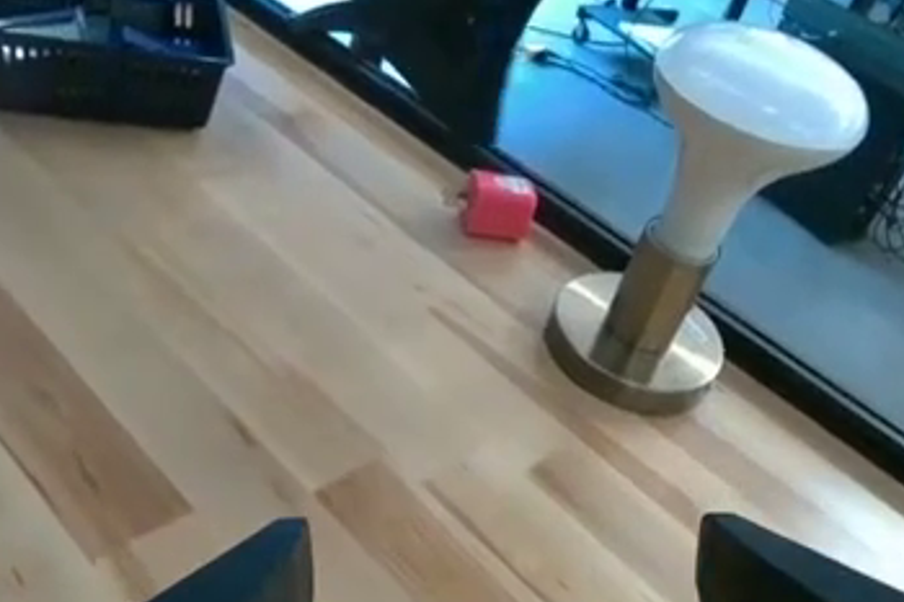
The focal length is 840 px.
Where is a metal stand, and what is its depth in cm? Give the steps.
Pixel: (636, 342)
Endpoints: (571, 284), (722, 368)
Size in the image = √((722 - 571)² + (368 - 284)²) = 173 px
True size ≈ 9.6 cm
Depth = focal length · true size / size in the image = 840 · 9.6 / 173 = 46.6 cm
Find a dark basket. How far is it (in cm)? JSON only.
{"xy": [143, 76], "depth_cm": 50.4}
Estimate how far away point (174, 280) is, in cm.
42.9
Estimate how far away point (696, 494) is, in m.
0.41
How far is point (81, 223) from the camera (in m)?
0.44
